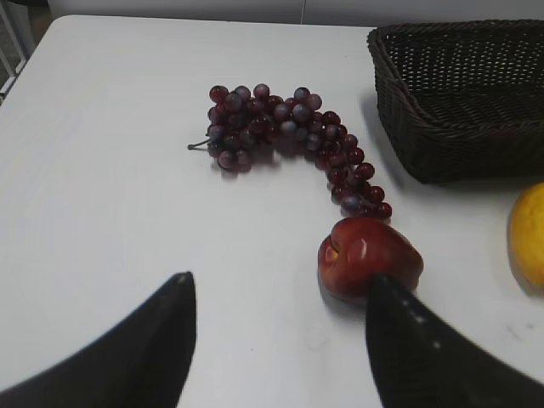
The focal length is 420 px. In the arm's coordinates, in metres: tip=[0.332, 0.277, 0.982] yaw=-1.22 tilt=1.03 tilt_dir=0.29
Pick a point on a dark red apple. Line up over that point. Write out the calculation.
Dark red apple: pixel (370, 256)
Where the gripper would land: below the image
Offset right in the image ~ 0.089 m
Offset up in the image ~ 0.115 m
Image right, in the arm's axes = (cos(yaw), sin(yaw)) = (cos(-1.22), sin(-1.22)) = (0.344, -0.939)
Image up, in the arm's axes = (-sin(yaw), cos(yaw)) = (0.939, 0.344)
Move = offset right * image right + offset up * image up = 0.089 * (0.344, -0.939) + 0.115 * (0.939, 0.344) = (0.139, -0.044) m
Target = tip + move = (0.332, 0.277) + (0.139, -0.044) = (0.471, 0.233) m
Distance to move = sqrt(0.139**2 + (-0.044)**2) = 0.146 m
Lined up already (within 0.02 m)? 0.146 >= 0.02, so no
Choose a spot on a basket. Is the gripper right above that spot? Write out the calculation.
Basket: pixel (463, 127)
Where the gripper would land: below the image
Offset right in the image ~ 0.180 m
Offset up in the image ~ 0.232 m
Image right, in the arm's axes = (cos(yaw), sin(yaw)) = (cos(-1.22), sin(-1.22)) = (0.344, -0.939)
Image up, in the arm's axes = (-sin(yaw), cos(yaw)) = (0.939, 0.344)
Move = offset right * image right + offset up * image up = 0.180 * (0.344, -0.939) + 0.232 * (0.939, 0.344) = (0.280, -0.089) m
Target = tip + move = (0.332, 0.277) + (0.280, -0.089) = (0.612, 0.188) m
Distance to move = sqrt(0.280**2 + (-0.089)**2) = 0.294 m
Lined up (within 0.02 m)? 0.294 >= 0.02, so no
